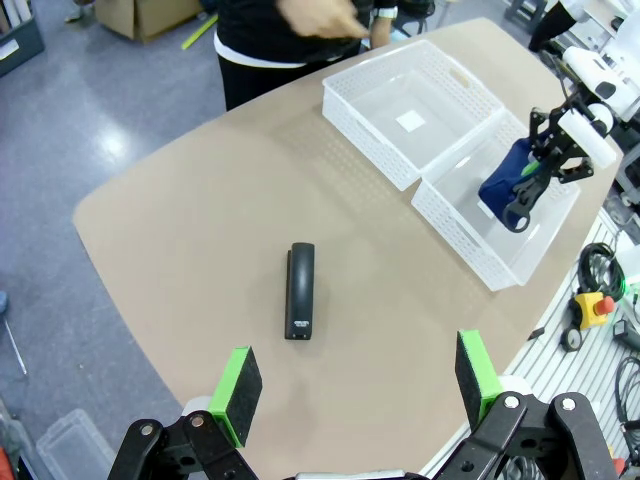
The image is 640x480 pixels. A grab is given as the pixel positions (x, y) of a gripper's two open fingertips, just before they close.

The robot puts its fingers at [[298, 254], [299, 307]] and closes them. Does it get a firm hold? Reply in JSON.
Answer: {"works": false, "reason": "too_narrow"}

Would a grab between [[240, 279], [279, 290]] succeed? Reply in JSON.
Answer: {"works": false, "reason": "misses"}

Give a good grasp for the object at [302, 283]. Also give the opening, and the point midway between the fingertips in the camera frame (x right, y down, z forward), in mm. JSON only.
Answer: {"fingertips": [[279, 292], [319, 295]], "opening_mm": 49, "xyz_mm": [-26, 60, 444]}

